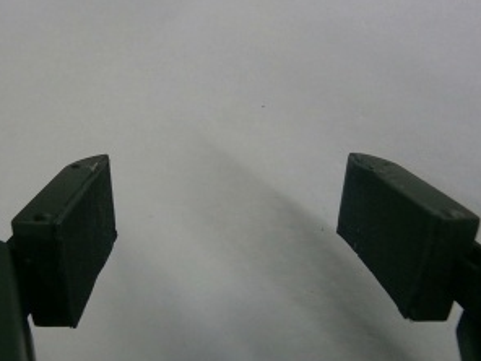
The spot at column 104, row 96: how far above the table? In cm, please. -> Its height is 0.0 cm.
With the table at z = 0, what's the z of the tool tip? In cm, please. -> I'd estimate 2.5 cm.
